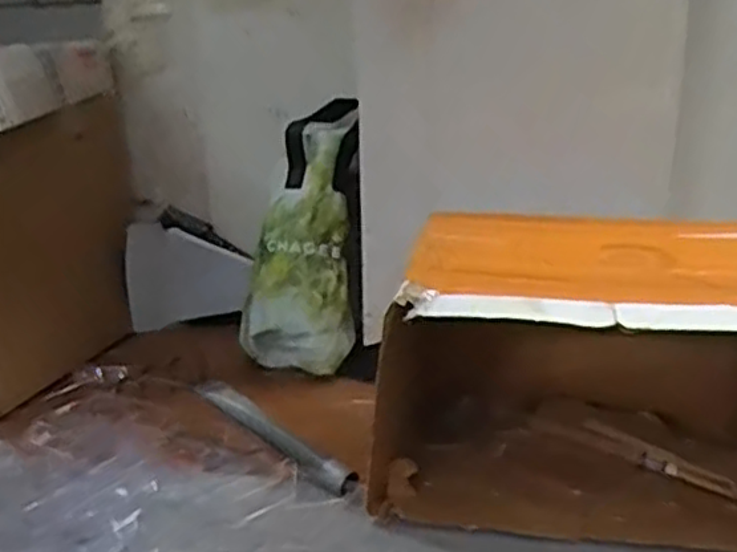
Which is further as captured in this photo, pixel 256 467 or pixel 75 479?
pixel 256 467

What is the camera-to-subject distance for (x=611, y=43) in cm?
87.1

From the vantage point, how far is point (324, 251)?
965 mm

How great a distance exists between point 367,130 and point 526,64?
0.624 feet

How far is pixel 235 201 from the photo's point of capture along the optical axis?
3.698 feet

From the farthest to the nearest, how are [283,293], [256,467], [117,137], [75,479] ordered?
[117,137] > [283,293] > [256,467] > [75,479]

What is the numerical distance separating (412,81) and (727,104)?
37.9 cm

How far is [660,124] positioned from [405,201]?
290 mm

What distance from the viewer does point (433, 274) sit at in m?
0.690

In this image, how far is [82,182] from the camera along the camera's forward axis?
1.068 m

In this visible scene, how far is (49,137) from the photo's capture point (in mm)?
939

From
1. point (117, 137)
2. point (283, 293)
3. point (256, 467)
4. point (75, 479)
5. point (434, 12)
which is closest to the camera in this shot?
point (75, 479)

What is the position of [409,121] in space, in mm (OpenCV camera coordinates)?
(46, -175, 929)

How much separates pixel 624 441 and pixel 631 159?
313mm

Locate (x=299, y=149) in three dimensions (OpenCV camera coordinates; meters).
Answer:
(-0.083, -0.152, 0.981)

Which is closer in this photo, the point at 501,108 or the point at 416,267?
the point at 416,267

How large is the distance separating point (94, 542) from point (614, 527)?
40.9 centimetres

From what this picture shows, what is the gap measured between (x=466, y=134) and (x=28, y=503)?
1.937 ft

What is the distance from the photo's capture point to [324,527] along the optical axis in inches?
26.02

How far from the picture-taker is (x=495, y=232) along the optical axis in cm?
75.6

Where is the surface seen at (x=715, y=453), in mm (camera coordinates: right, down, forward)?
(307, 157, 733)

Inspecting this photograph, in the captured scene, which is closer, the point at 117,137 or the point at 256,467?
the point at 256,467

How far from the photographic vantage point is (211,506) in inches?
28.15
